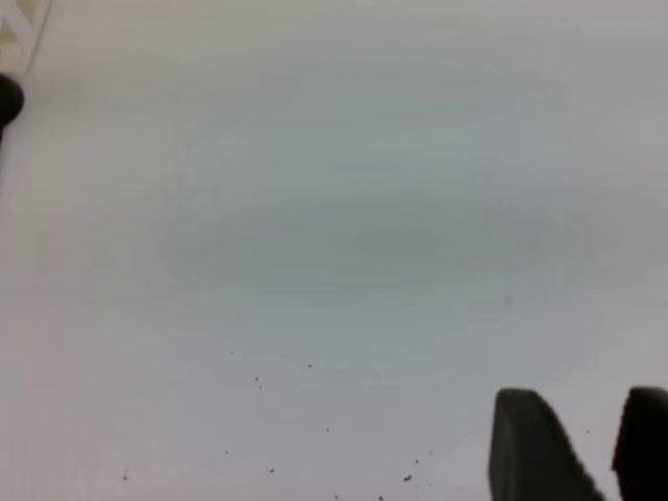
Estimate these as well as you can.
1. Would the spot at (x=50, y=372) be farther from the viewpoint than the spot at (x=531, y=99)?
No
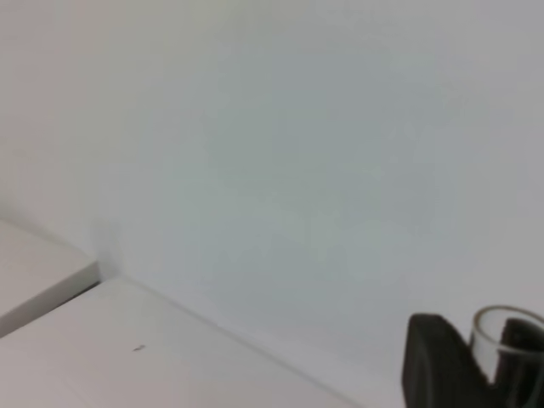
2. Would the spot at (x=348, y=35) be farther from the viewpoint than the spot at (x=120, y=91)?
No
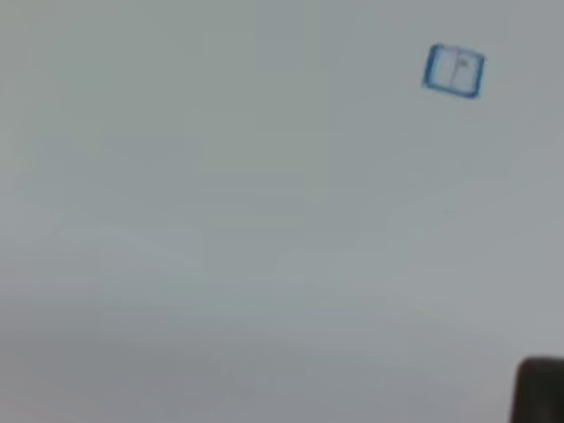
3. Would the spot at (x=13, y=312) be farther from the viewpoint than the spot at (x=283, y=227)?
No
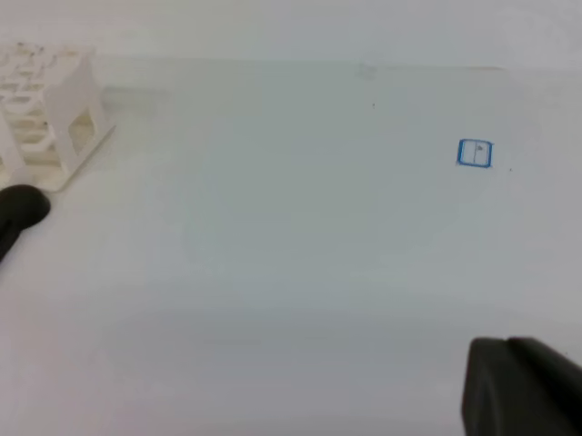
4. Would the spot at (x=427, y=274) be farther from the viewpoint than the spot at (x=579, y=183)?
No
